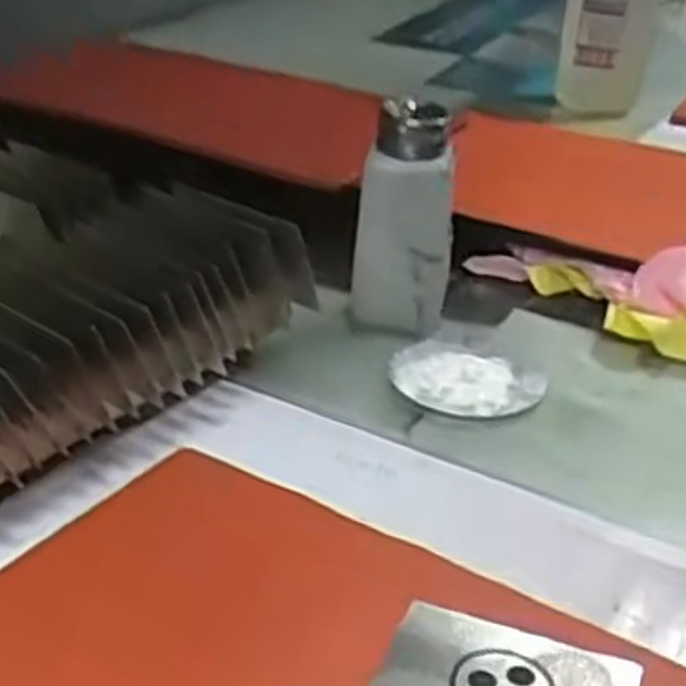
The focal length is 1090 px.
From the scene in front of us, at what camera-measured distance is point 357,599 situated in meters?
0.426

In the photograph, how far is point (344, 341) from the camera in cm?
65.5

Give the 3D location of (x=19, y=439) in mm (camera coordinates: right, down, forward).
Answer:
(-135, 40, 444)

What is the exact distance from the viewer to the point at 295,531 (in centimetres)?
47.0

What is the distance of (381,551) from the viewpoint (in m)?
0.458

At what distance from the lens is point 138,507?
1.584 feet

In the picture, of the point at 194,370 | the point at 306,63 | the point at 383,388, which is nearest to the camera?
the point at 194,370

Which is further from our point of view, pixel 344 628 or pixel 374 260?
pixel 374 260

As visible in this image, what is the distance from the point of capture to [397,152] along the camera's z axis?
2.010 ft

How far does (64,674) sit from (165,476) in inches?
5.28

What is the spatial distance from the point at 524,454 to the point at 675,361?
0.512ft

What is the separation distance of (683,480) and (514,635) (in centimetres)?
17.4

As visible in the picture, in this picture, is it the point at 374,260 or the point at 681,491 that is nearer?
the point at 681,491

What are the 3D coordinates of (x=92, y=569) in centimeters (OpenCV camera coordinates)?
(-10.4, 9.4, 44.2)

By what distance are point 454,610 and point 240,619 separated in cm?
8.3

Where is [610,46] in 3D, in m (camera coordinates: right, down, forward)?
(0.221, -0.246, 0.945)

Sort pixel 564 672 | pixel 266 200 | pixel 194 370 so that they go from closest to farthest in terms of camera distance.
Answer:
1. pixel 564 672
2. pixel 194 370
3. pixel 266 200

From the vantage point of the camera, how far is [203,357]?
0.535 metres

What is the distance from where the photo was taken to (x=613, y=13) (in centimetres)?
92.7

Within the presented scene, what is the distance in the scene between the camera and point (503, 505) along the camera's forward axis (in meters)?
0.514

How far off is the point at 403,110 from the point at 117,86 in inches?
16.31

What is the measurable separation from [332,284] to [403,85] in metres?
0.472

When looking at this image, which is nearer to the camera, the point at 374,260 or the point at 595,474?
the point at 595,474
